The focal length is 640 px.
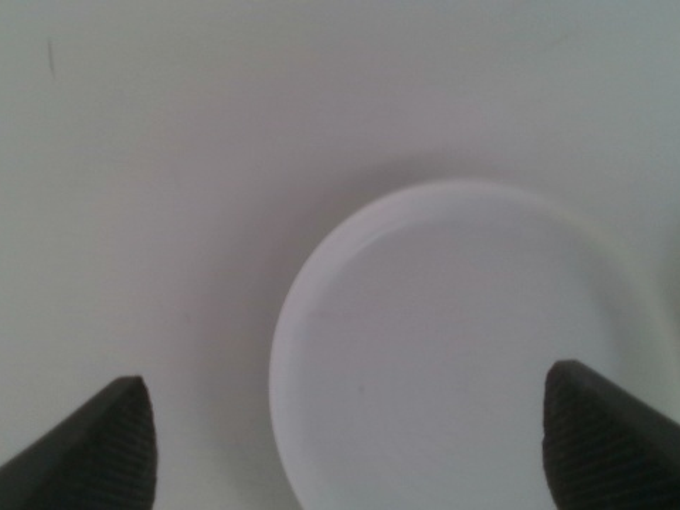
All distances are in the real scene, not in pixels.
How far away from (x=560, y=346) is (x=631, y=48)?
20.2 centimetres

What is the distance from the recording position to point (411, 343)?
296 millimetres

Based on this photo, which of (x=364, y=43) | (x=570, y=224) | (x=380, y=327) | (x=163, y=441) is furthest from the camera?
(x=364, y=43)

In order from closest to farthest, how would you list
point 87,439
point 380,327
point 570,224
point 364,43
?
point 87,439 → point 380,327 → point 570,224 → point 364,43

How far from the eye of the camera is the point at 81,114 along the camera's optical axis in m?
0.31

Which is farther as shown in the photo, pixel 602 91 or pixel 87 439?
pixel 602 91

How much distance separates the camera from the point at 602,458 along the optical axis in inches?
3.78

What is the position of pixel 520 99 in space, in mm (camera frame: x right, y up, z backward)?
(103, 88, -366)

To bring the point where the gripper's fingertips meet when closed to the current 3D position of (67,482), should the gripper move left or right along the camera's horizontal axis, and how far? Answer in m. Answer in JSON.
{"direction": "left", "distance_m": 0.040}

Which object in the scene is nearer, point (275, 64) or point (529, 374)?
point (529, 374)

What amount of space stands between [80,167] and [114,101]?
0.04 meters

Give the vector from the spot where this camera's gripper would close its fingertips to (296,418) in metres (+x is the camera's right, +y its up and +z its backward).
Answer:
(-0.022, -0.039, -0.148)

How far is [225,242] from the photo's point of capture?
0.988ft

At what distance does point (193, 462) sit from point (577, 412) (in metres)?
0.20

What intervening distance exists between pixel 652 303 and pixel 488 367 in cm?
9.3

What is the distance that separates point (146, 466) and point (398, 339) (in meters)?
0.19

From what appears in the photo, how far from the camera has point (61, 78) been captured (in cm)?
31.5

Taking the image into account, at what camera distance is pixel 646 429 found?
8.9 cm

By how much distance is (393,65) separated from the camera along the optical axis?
35.7 centimetres

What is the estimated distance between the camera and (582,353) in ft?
1.03

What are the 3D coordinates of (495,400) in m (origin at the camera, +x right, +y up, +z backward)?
(0.071, -0.067, -0.295)

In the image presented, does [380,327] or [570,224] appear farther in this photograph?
[570,224]

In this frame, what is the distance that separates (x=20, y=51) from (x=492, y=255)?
0.25 metres

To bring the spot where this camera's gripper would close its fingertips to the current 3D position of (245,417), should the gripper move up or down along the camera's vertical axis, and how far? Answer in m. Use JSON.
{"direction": "down", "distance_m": 0.041}

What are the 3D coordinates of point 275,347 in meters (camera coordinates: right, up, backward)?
(-0.027, -0.039, -0.265)

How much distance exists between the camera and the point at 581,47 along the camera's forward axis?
0.39m

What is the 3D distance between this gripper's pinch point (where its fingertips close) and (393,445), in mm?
170
